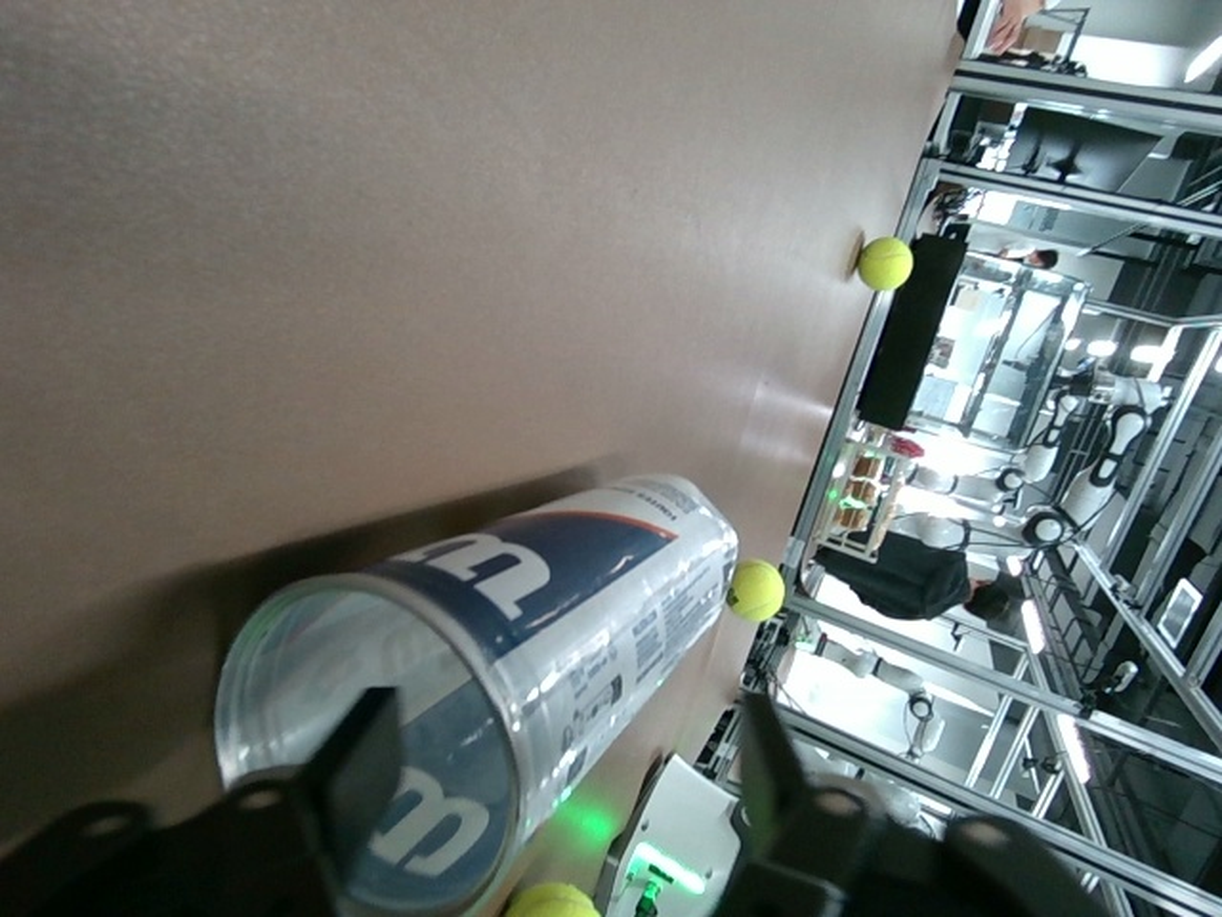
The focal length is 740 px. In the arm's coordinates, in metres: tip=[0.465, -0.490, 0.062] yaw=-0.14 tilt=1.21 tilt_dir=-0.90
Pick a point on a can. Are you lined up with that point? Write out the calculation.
Can: at (554, 612)
Where the gripper would land if lowered vertically: (469, 696)
Error right in the image ≈ 0.023 m
Error up in the image ≈ 0.009 m
Image right, in the arm's axes = (cos(yaw), sin(yaw)) = (cos(-0.14), sin(-0.14)) = (0.990, -0.140)
Image up, in the arm's axes = (-sin(yaw), cos(yaw)) = (0.140, 0.990)
Move = error right * image right + error up * image up = 0.023 * (0.990, -0.140) + 0.009 * (0.140, 0.990) = (0.024, 0.006) m
Target = tip + move = (0.465, -0.490) + (0.024, 0.006) = (0.489, -0.484) m
Length of the move = sqrt(0.024^2 + 0.006^2) = 0.025 m
Lined up (within 0.02 m)? 0.025 >= 0.02, so no
